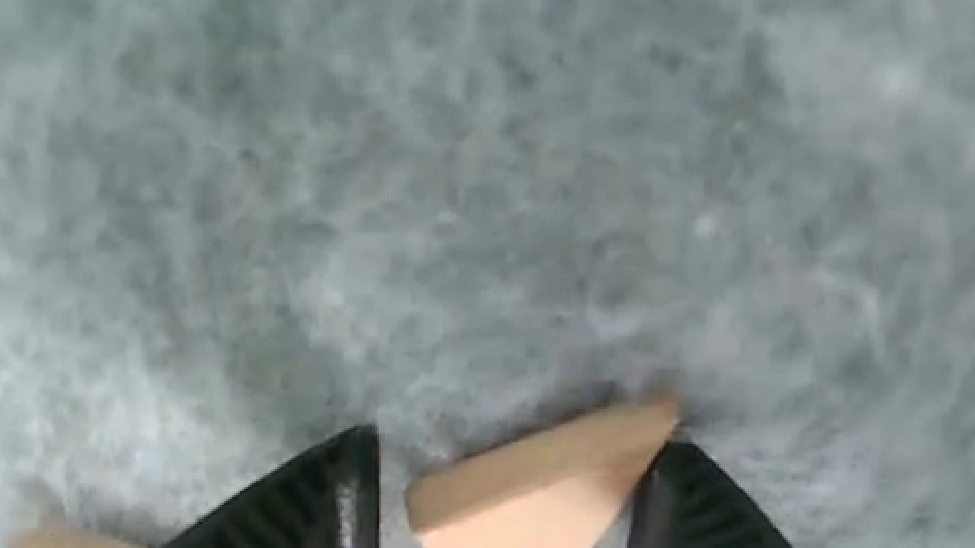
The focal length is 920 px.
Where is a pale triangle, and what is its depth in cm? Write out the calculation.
Position in the image: (524, 524)
Edges: (471, 459), (596, 544)
Span in the image = √((596 - 471)² + (544 - 459)²) = 151 px
Real span ≈ 1.8 cm
Depth = focal length × real span / span in the image = 920 × 1.8 / 151 = 11.0 cm
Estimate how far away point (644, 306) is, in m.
0.107
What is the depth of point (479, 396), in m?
0.113
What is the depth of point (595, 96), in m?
0.097
